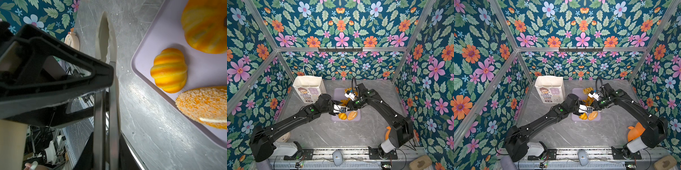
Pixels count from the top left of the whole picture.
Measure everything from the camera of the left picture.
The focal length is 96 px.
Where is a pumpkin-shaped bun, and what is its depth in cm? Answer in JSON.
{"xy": [210, 29], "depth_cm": 15.3}
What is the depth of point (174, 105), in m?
0.23
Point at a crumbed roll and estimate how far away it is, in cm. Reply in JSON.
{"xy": [206, 108], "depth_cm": 15.3}
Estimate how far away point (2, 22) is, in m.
0.07
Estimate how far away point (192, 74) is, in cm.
20.1
